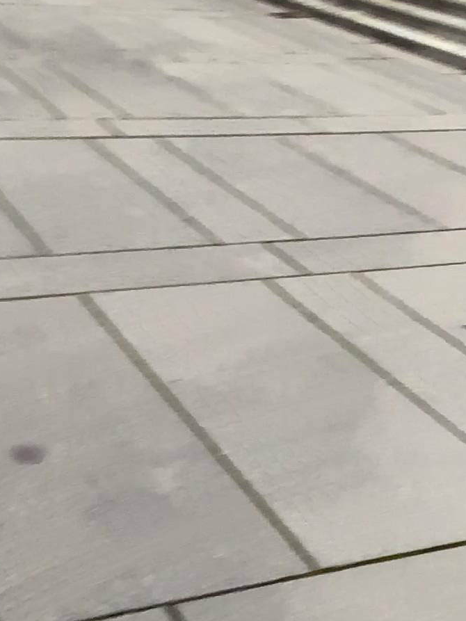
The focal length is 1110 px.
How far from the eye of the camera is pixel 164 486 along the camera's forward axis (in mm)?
2856

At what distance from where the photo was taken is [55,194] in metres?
4.89

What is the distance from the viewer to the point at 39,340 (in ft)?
11.7

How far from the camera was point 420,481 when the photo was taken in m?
3.03

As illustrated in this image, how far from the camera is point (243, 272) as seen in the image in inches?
169

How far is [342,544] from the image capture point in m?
2.71

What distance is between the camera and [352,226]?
496cm

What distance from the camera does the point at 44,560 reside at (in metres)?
2.50

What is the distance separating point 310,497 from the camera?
9.49 ft
